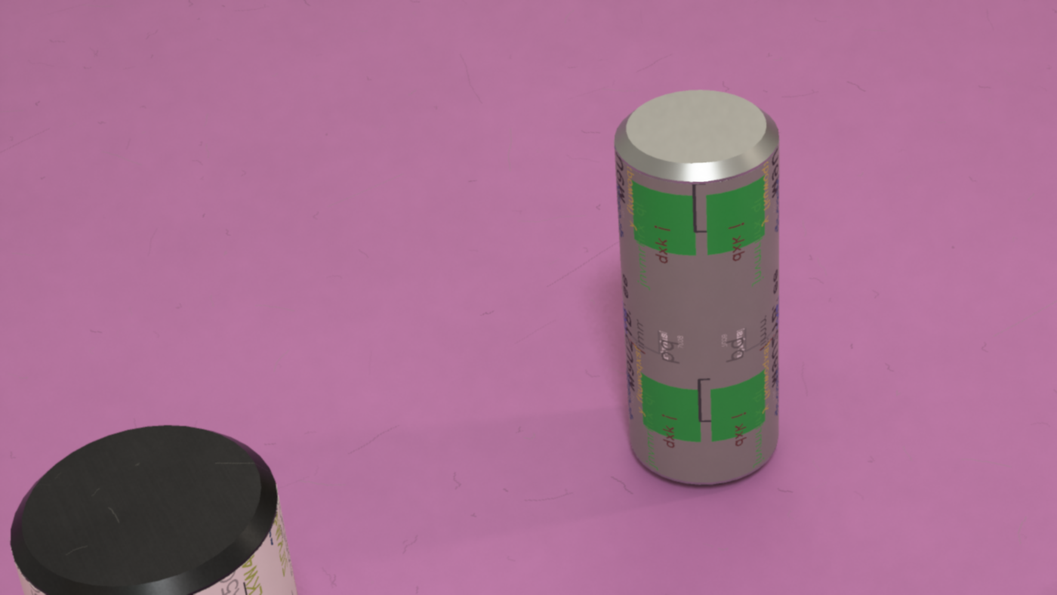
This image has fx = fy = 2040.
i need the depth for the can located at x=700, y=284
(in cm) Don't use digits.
Sixty-six centimetres
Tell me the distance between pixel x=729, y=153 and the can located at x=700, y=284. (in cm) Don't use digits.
Five centimetres
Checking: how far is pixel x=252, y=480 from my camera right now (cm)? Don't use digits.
Fifty-seven centimetres
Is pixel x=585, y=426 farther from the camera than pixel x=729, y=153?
Yes
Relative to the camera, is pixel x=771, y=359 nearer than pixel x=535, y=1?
Yes
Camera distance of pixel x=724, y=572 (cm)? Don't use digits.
Sixty-eight centimetres
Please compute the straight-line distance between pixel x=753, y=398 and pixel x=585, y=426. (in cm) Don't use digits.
Eight centimetres
